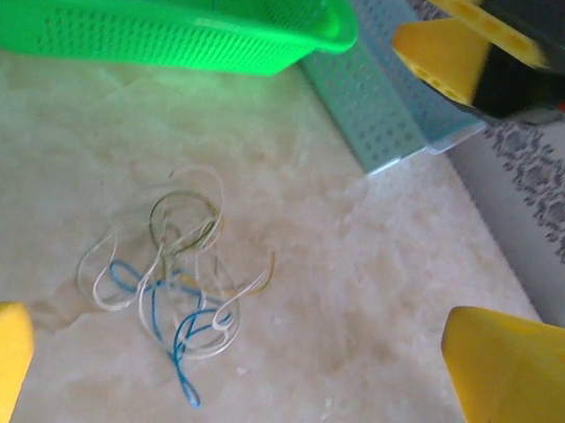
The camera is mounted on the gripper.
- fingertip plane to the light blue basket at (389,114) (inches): 14.2
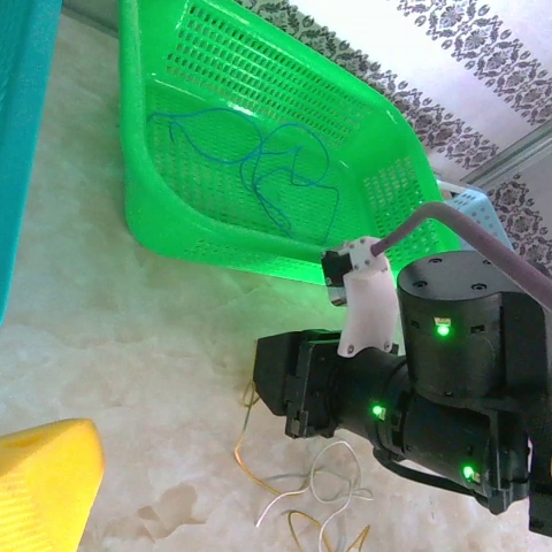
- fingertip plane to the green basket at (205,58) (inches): 16.6
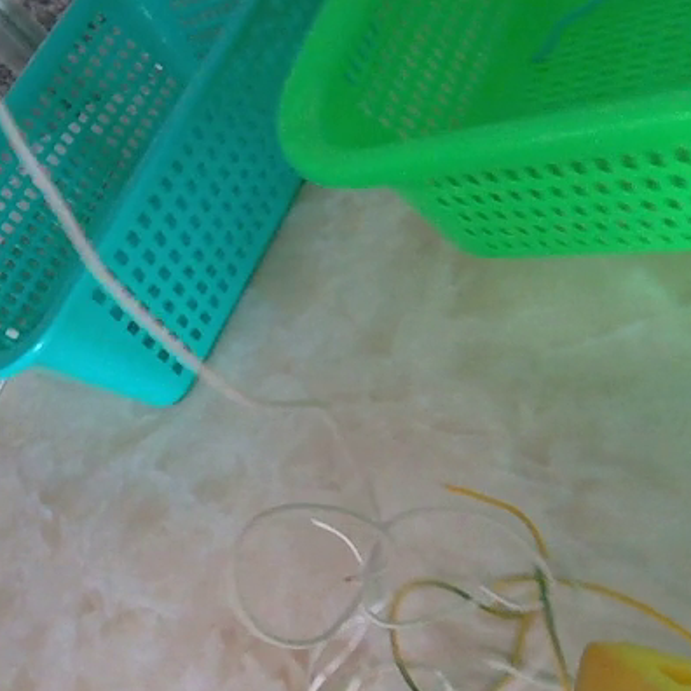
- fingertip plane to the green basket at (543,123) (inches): 5.2
